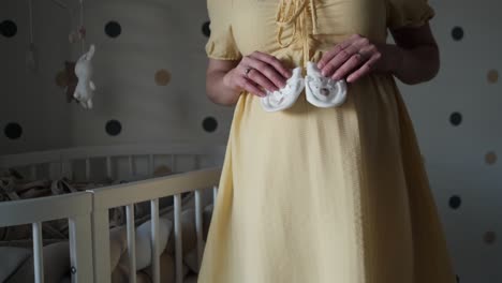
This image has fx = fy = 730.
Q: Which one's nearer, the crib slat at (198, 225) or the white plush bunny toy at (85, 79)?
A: The crib slat.
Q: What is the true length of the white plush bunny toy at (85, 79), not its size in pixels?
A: 0.178 meters.
